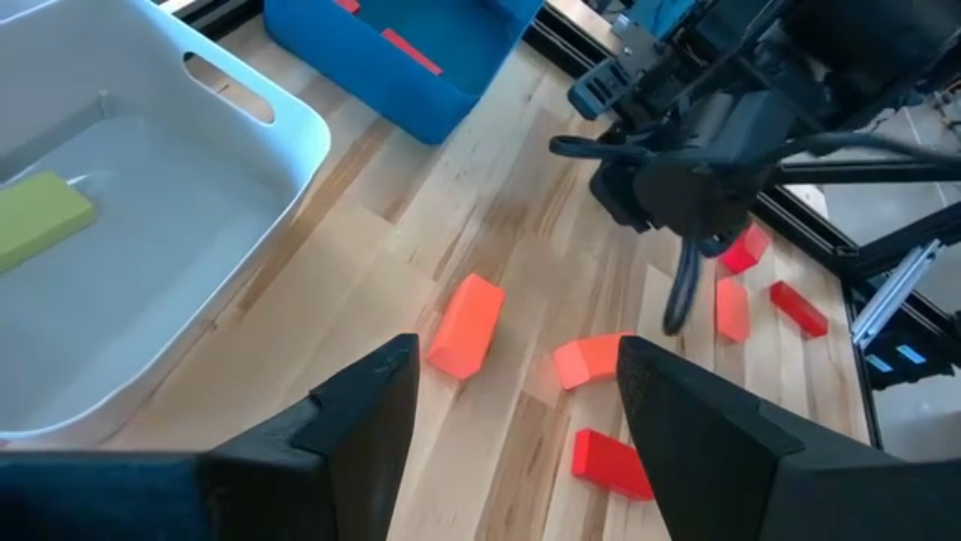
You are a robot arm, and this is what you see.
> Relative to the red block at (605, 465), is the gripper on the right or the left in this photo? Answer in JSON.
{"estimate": "left"}
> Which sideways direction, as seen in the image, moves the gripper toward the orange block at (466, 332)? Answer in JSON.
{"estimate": "left"}
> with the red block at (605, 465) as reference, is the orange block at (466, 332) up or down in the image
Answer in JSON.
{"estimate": "up"}
